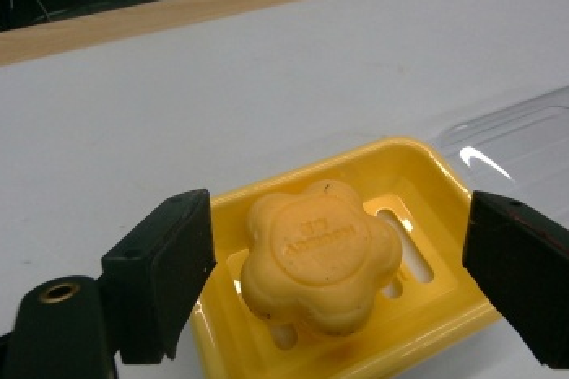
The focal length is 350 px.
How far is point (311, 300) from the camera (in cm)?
12.2
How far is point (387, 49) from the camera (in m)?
0.28
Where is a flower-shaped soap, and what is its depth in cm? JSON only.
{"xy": [322, 254], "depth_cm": 12.9}
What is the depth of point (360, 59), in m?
0.27
